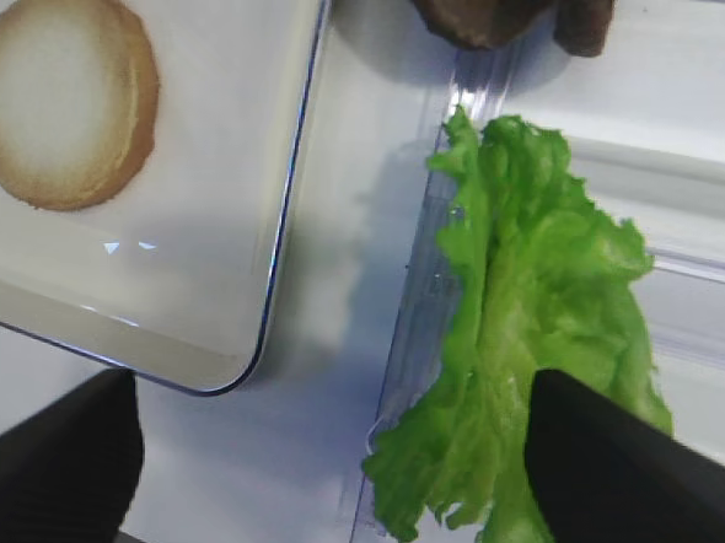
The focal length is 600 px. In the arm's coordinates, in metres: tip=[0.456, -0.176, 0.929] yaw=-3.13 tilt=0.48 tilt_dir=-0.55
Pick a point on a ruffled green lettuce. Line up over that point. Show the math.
Ruffled green lettuce: at (533, 320)
Spot straight below the gripper: (454, 308)
Gap right in the picture ≈ 0.034 m
Gap up in the picture ≈ 0.013 m (as if seen from straight overhead; perspective puts the point's pixel below the landing spot)
Picture right, in the arm's axes = (cos(yaw), sin(yaw)) = (cos(-3.13), sin(-3.13)) = (-1.000, -0.012)
Picture up, in the arm's axes = (-sin(yaw), cos(yaw)) = (0.012, -1.000)
Move = gap right * picture right + gap up * picture up = 0.034 * (-1.000, -0.012) + 0.013 * (0.012, -1.000) = (-0.034, -0.013) m
New position = tip + move = (0.456, -0.176) + (-0.034, -0.013) = (0.422, -0.189) m
Distance to move = sqrt((-0.034)^2 + (-0.013)^2) = 0.036 m
Lined up to begin with (within 0.02 m)? 0.036 >= 0.02, so no
